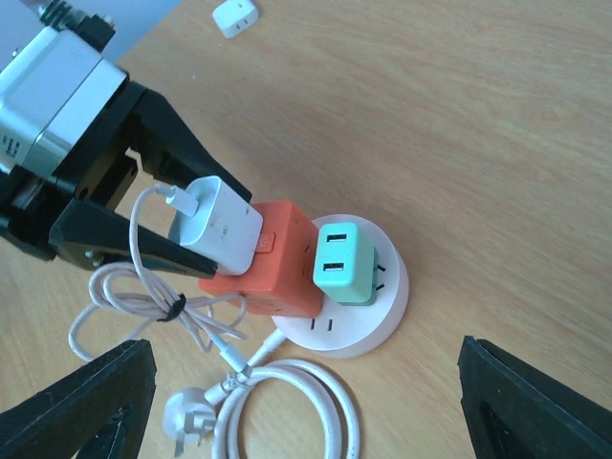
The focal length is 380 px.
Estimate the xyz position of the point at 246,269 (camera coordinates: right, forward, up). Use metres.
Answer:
(-0.033, 0.216, -0.024)

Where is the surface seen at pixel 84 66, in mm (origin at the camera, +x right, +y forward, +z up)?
(-76, 130, 56)

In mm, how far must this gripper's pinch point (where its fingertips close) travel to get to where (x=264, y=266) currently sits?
124

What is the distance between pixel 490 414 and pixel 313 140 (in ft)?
1.049

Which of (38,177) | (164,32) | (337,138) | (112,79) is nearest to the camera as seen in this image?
(112,79)

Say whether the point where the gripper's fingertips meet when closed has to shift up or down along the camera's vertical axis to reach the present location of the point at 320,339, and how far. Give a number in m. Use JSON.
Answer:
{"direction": "down", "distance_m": 0.040}

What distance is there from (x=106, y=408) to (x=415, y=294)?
22.9cm

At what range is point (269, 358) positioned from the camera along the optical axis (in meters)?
0.287

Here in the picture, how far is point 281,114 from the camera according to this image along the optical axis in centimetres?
40.8

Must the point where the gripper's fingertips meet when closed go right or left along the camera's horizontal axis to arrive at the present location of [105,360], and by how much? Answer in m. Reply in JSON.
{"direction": "left", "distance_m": 0.042}

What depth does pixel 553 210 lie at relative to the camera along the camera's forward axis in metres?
0.259

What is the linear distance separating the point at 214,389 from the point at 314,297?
0.366 ft

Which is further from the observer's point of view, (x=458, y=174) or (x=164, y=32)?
(x=164, y=32)

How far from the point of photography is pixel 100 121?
0.181 meters

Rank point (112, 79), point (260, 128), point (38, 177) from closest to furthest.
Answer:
point (112, 79)
point (38, 177)
point (260, 128)

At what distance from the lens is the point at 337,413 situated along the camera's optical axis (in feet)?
0.819

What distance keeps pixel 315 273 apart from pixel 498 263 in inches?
5.27

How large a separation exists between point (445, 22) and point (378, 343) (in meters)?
0.329

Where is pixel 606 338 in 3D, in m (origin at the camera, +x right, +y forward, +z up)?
(0.176, 0.216, -0.065)

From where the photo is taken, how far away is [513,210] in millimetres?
269

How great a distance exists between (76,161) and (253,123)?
0.864 ft

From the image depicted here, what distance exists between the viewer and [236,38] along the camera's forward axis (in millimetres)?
511

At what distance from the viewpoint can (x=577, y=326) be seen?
0.735 ft

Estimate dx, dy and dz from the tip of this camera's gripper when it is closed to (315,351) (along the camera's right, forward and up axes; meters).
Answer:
(0.007, 0.159, -0.050)

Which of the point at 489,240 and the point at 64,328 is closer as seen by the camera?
the point at 489,240

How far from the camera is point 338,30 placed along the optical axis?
438 millimetres

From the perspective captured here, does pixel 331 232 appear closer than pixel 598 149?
Yes
